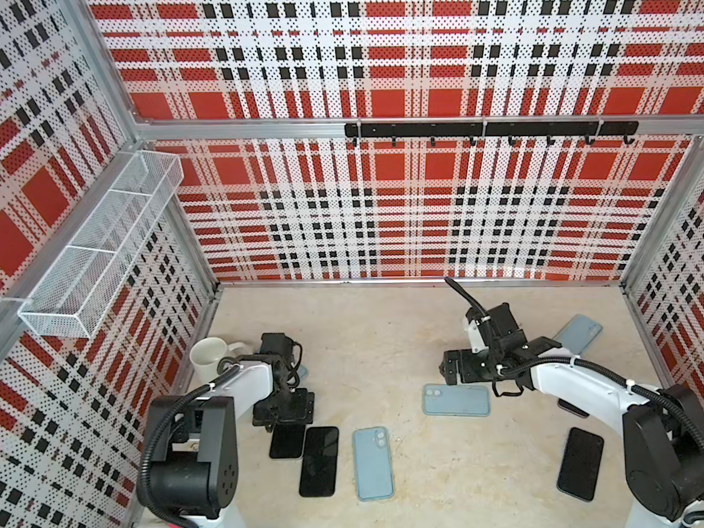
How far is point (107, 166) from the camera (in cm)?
84.5
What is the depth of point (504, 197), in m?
1.081
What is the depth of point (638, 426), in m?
0.482
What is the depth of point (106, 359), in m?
0.845
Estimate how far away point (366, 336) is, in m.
1.122
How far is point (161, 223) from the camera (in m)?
1.049
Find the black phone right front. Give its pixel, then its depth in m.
(574, 472), 0.904 m
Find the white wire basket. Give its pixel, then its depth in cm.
(69, 299), 69.5 cm
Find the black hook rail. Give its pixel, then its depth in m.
(587, 130), 0.899 m
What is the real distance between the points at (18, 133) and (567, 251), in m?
1.167
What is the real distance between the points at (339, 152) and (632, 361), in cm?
84.1
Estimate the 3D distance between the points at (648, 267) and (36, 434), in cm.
135.9
